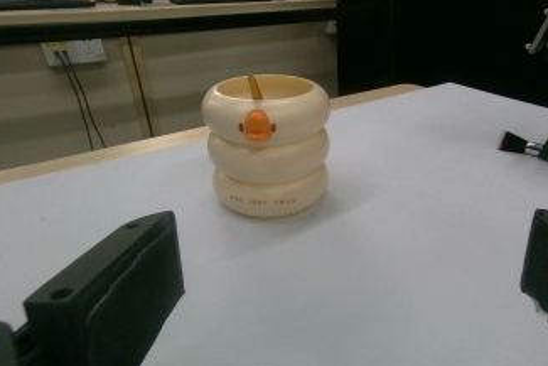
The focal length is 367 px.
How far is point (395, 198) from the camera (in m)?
0.338
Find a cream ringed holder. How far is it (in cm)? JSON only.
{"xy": [267, 146], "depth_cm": 27.1}
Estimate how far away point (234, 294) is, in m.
0.236
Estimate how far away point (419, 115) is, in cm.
53.0
